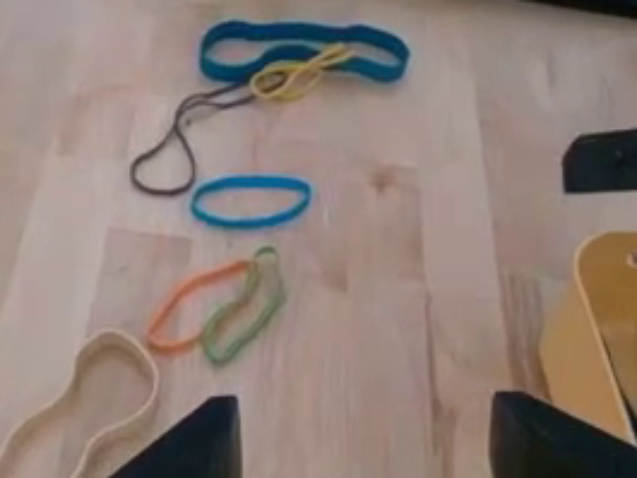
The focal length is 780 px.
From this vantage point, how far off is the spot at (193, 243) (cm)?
45.3 cm
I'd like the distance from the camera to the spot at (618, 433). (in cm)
34.3 cm
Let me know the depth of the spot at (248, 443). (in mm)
387 mm
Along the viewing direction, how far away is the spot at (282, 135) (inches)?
20.4 in
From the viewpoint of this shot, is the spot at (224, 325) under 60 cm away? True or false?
true
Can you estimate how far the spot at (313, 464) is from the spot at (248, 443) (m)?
0.034 m
